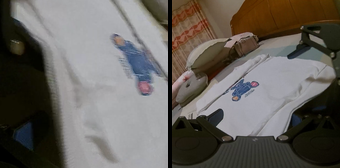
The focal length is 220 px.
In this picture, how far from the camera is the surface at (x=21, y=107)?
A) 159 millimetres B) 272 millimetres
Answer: A) 159 millimetres
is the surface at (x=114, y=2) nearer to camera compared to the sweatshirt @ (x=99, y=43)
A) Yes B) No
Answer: B) No
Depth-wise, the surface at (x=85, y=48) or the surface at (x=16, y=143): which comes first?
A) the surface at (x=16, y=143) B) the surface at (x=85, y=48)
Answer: A) the surface at (x=16, y=143)
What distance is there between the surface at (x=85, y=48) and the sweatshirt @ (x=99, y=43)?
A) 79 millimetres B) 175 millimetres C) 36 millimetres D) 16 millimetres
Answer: C) 36 millimetres
